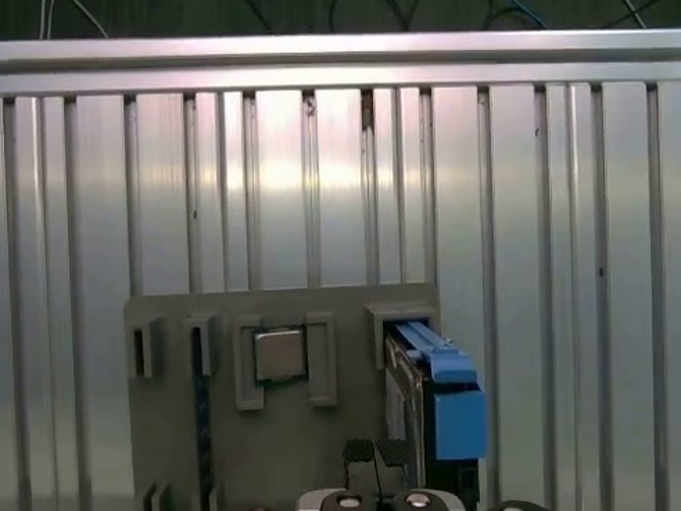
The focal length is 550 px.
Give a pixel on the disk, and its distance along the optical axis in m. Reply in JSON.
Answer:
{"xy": [451, 399], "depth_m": 0.216}

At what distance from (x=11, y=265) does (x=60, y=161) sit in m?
0.08

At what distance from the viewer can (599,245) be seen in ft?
1.26

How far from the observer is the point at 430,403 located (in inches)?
8.58

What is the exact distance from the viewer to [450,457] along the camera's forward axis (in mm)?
216

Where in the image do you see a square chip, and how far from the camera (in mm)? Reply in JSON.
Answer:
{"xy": [279, 354], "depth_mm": 355}

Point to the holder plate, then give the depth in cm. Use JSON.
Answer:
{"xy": [176, 428], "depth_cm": 36.3}

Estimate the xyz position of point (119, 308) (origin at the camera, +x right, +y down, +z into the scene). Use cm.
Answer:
(-14.8, 3.6, 36.8)

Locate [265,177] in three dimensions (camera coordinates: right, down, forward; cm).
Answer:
(-5.0, -5.3, 37.1)

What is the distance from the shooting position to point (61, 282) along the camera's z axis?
0.37 meters

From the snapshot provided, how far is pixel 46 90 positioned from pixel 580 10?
1182 mm

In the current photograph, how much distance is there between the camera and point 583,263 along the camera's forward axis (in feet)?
1.25

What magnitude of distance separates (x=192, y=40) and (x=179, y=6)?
0.91m

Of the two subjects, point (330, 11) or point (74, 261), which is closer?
point (74, 261)

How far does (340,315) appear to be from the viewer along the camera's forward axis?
0.36 meters

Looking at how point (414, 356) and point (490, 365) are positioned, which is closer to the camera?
point (414, 356)

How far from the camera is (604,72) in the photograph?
378 mm

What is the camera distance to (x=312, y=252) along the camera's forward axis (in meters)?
0.38

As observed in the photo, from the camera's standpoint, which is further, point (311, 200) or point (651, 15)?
point (651, 15)

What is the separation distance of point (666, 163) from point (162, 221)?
1.150 ft
